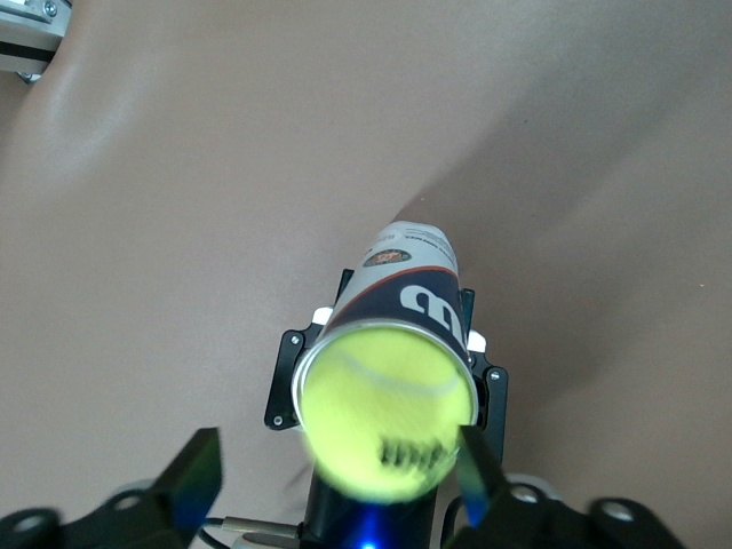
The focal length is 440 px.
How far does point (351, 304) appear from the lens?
175 millimetres

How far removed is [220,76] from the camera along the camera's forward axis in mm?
351

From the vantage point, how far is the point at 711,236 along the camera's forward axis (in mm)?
327

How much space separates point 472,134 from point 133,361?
0.395 meters

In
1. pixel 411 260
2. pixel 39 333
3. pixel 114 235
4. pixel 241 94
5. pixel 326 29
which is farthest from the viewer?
pixel 39 333

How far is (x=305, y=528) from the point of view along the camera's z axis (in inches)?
8.63

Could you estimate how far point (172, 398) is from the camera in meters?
0.459

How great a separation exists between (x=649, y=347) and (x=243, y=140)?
37.5 centimetres

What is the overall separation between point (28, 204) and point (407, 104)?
1.211 feet

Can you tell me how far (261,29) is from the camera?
1.107ft

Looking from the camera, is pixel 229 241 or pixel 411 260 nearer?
pixel 411 260

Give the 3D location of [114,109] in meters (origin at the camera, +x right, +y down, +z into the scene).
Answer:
(-0.216, -0.143, 0.374)

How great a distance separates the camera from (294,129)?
35.5cm

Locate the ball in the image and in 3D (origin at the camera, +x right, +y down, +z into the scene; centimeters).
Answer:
[382, 426], at (0.5, 5.1, 15.1)

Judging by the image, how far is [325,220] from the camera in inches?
14.62

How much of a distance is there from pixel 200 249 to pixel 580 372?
1.151ft

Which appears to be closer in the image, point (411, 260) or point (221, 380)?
point (411, 260)

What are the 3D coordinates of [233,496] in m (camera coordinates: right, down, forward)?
(-0.148, 0.243, 0.483)
